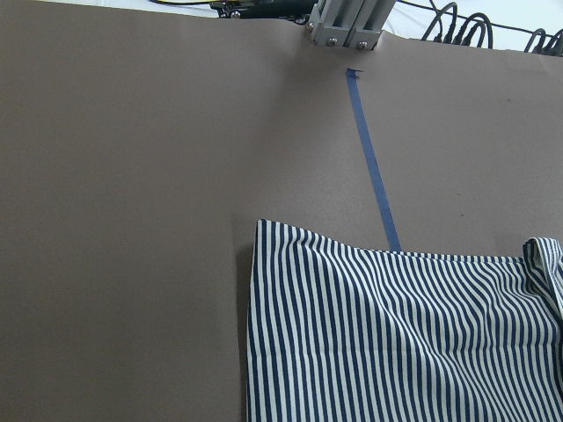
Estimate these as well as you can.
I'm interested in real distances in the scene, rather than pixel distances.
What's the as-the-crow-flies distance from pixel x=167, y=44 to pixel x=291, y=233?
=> 0.210 m
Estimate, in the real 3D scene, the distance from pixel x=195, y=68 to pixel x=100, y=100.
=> 0.086 m
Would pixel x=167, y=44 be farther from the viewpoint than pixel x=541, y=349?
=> yes
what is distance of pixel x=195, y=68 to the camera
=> 0.361 m
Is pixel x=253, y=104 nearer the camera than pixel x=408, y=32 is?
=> yes
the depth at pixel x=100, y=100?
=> 0.323 m
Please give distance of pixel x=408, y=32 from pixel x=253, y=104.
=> 0.364 m
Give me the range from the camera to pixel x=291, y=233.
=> 0.296 m
